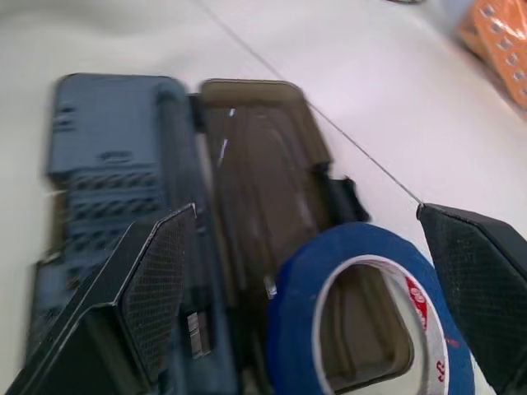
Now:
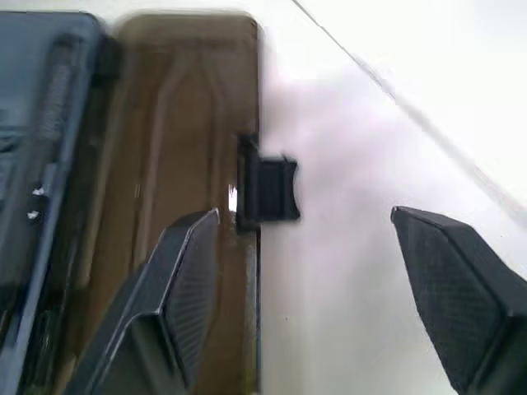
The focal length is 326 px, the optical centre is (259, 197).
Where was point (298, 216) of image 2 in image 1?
moved
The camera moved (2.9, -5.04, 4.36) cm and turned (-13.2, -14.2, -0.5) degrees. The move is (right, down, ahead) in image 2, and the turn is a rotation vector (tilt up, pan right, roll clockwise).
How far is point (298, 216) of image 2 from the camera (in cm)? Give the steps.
Match in image 1: it moved, so can't triangulate
Estimated depth ≈ 15.2 cm
